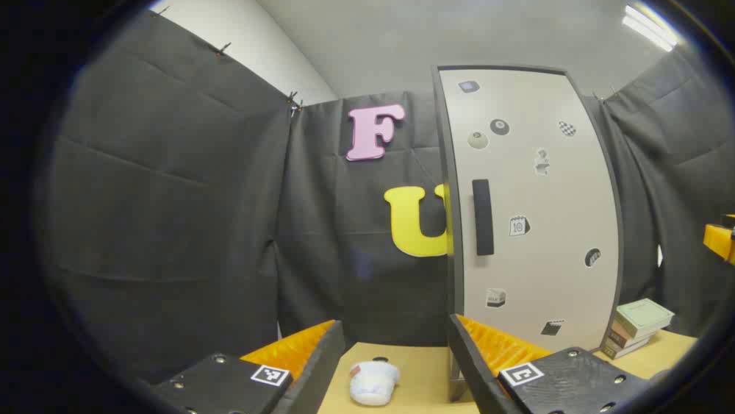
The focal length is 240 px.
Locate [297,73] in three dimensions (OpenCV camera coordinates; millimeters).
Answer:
(-750, -1490, 1930)

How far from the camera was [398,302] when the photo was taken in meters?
0.873

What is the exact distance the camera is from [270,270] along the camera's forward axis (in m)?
0.989

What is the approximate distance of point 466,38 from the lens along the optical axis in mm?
1555

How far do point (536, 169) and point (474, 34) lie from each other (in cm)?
216.1

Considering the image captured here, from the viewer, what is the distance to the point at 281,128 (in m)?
1.166

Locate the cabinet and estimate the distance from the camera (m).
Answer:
(533, 207), 0.370 m

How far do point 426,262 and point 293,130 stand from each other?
3.379ft

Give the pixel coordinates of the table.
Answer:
(426, 413)

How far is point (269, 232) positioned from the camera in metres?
1.033

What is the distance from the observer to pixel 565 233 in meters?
0.338

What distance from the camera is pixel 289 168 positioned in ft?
3.708

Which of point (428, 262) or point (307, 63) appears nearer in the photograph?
point (428, 262)

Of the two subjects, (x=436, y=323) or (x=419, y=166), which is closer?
(x=436, y=323)

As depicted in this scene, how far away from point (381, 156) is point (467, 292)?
2.654ft

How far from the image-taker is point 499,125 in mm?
419

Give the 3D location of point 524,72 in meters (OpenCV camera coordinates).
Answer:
(0.412, -0.421, 0.431)

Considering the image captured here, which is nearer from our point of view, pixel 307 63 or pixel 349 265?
pixel 349 265

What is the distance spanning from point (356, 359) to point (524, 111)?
105.5 centimetres
